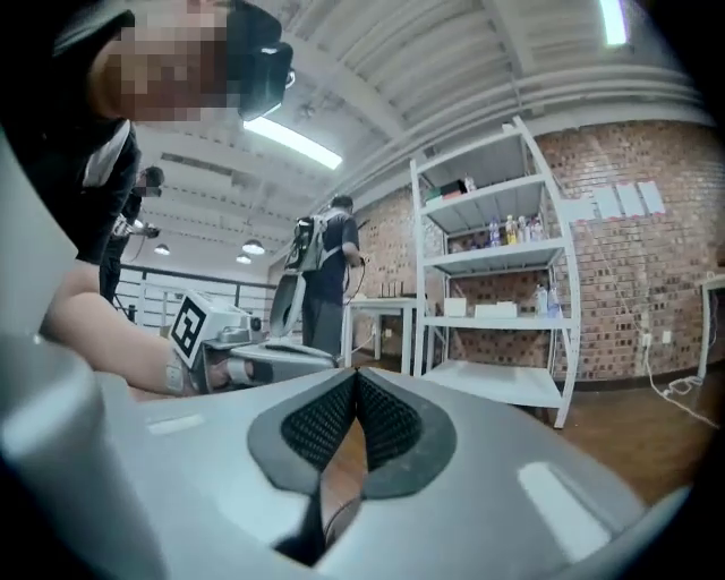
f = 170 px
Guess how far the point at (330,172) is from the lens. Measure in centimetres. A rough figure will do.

258 centimetres

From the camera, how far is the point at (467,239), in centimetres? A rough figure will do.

144 centimetres

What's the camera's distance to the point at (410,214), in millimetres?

1915 millimetres

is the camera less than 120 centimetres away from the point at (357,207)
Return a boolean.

False

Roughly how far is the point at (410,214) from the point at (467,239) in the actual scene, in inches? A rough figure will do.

30 inches

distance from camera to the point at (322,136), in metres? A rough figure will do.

1.82 metres

